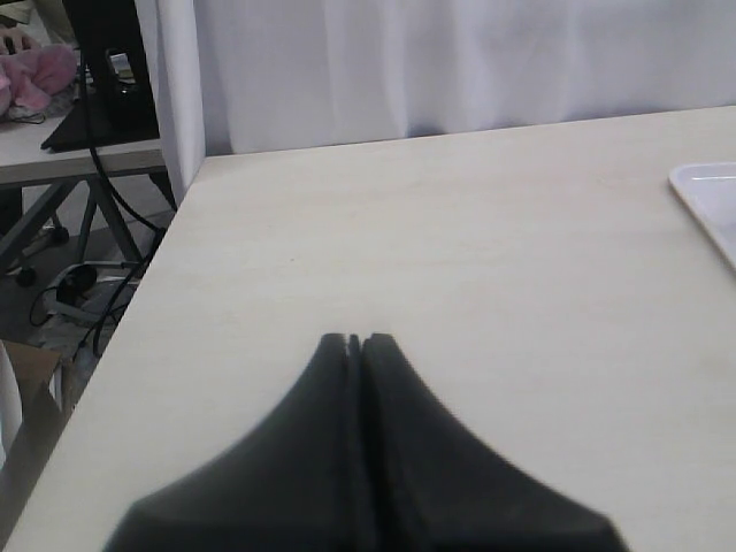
Of the point at [689, 324] and the point at [485, 119], the lower depth value goes to the point at [689, 324].
Of the point at [443, 133] and the point at [284, 221], the lower depth value goes to the point at [284, 221].
Of the point at [638, 60] and the point at [654, 294], the lower depth value goes to the point at [654, 294].
The distance of the point at [689, 324] from the point at [443, 133] is about fifteen inches.
Seen from the camera, the point at [546, 48] lies at a depth of twenty-five inches.
